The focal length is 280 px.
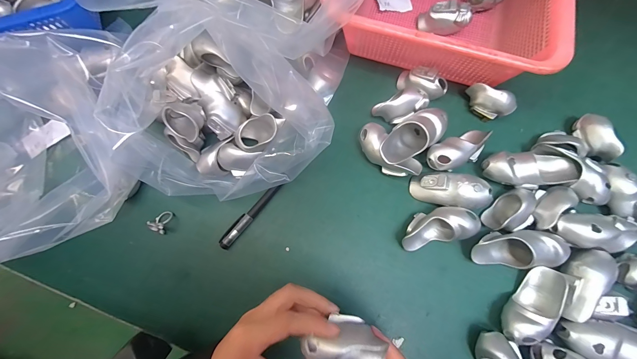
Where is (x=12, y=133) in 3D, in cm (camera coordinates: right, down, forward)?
(-36.7, -5.5, 33.8)

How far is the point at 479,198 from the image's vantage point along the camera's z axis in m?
0.298

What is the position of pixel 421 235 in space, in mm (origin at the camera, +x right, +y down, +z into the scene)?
(112, 61, 309)

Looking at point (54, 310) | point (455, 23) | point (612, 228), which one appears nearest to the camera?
point (612, 228)

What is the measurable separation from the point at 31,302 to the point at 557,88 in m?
1.430

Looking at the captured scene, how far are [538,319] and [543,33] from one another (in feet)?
0.950

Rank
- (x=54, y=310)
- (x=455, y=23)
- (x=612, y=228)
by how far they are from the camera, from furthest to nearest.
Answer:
(x=54, y=310) → (x=455, y=23) → (x=612, y=228)

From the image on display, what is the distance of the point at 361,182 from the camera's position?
0.334m

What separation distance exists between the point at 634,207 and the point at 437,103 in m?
0.231

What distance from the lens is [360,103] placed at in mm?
363

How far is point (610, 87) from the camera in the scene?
1.208ft

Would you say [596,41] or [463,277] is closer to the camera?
[463,277]

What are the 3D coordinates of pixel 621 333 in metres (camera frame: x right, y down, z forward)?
(0.275, 0.140, 0.256)

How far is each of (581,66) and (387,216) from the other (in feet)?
1.092

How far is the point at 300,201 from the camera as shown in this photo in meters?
0.329

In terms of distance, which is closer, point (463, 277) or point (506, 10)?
point (463, 277)

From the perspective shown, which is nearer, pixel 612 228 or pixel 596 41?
pixel 612 228

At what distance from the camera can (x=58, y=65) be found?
273 millimetres

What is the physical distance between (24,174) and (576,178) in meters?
0.615

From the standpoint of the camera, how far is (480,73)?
0.334m

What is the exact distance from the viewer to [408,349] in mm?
284

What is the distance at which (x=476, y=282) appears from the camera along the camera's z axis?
0.985ft

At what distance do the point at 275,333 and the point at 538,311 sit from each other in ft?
0.863
